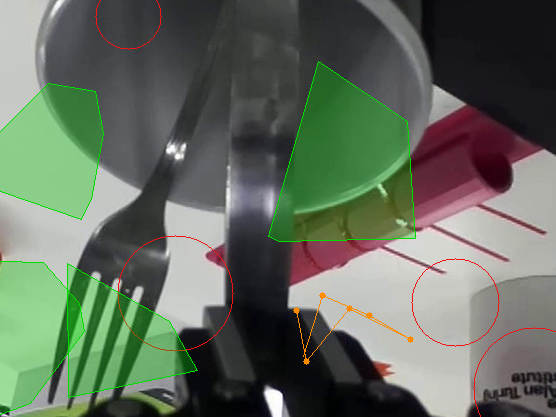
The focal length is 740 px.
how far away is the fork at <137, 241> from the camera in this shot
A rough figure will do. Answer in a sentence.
The camera is 200 mm from the fork at <137, 241>.
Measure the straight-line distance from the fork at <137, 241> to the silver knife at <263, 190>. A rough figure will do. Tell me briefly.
Best guess: 50 mm.
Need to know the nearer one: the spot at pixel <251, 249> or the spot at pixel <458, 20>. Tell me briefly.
Going with the spot at pixel <251, 249>.
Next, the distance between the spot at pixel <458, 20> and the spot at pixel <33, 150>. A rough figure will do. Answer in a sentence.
I get 211 mm.
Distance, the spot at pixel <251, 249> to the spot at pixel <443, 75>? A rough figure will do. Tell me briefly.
Straight line: 164 mm.
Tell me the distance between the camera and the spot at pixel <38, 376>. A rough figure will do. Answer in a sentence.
It's about 684 mm away.
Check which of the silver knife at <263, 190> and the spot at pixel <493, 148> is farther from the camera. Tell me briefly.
Farther: the spot at pixel <493, 148>
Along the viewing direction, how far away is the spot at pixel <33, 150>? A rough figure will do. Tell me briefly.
Looks like 374 mm.
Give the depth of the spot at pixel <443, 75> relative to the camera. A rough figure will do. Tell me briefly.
Roughly 305 mm.
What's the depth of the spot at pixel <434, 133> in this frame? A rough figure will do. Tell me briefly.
Around 336 mm.
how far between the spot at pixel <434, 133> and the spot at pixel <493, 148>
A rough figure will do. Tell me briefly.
~24 mm
